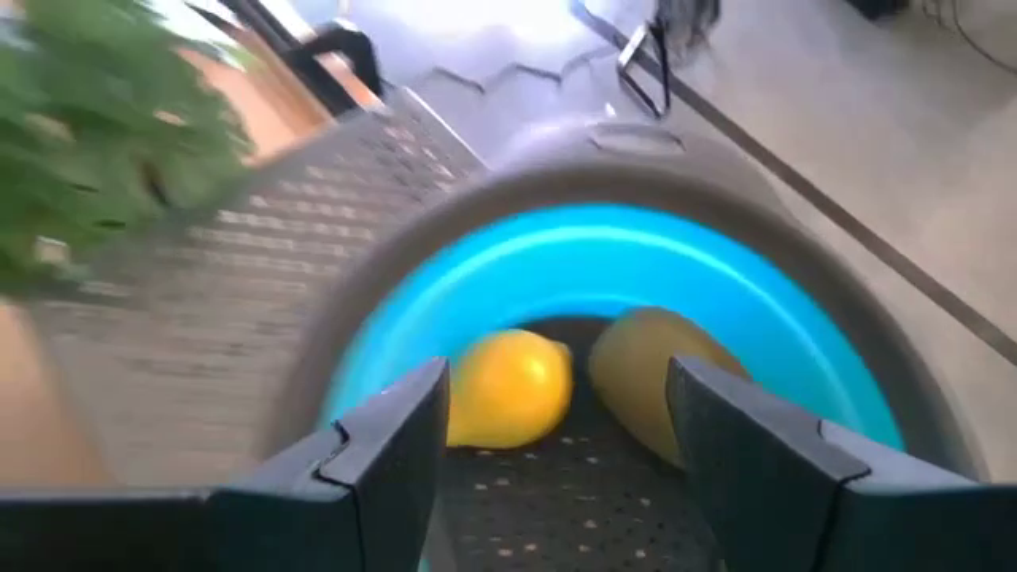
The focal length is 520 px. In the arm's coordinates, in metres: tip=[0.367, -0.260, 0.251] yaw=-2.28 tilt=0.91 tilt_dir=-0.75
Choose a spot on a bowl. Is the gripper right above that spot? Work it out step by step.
Bowl: pixel (604, 261)
Going straight down, the gripper lands at: (532, 477)
Error right in the picture ≈ 0.026 m
Error up in the picture ≈ 0.075 m
Picture right, in the arm's axes = (cos(yaw), sin(yaw)) = (cos(-2.28), sin(-2.28)) = (-0.651, -0.759)
Picture up, in the arm's axes = (-sin(yaw), cos(yaw)) = (0.759, -0.651)
Move = error right × picture right + error up × picture up = 0.026 × (-0.651, -0.759) + 0.075 × (0.759, -0.651) = (0.040, -0.069) m
New position = tip + move = (0.367, -0.260) + (0.040, -0.069) = (0.407, -0.329) m
Distance to move = √(0.040² + (-0.069)²) = 0.080 m
Lined up (within 0.02 m)? 0.080 ≥ 0.02, so no
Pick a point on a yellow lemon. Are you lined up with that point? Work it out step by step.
Yellow lemon: pixel (507, 386)
Going straight down, the gripper lands at: (532, 477)
Error right in the picture ≈ -0.012 m
Error up in the picture ≈ 0.026 m
Picture right, in the arm's axes = (cos(yaw), sin(yaw)) = (cos(-2.28), sin(-2.28)) = (-0.651, -0.759)
Picture up, in the arm's axes = (-sin(yaw), cos(yaw)) = (0.759, -0.651)
Move = error right × picture right + error up × picture up = -0.012 × (-0.651, -0.759) + 0.026 × (0.759, -0.651) = (0.028, -0.008) m
New position = tip + move = (0.367, -0.260) + (0.028, -0.008) = (0.395, -0.268) m
Distance to move = √(0.028² + (-0.008)²) = 0.029 m
Lined up (within 0.02 m)? 0.029 ≥ 0.02, so no
